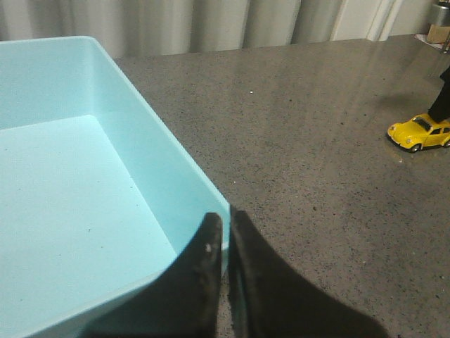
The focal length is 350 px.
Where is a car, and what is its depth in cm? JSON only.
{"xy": [419, 133], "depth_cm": 48.6}
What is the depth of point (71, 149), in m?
0.38
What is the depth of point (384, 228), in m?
0.37
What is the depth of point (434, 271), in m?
0.34
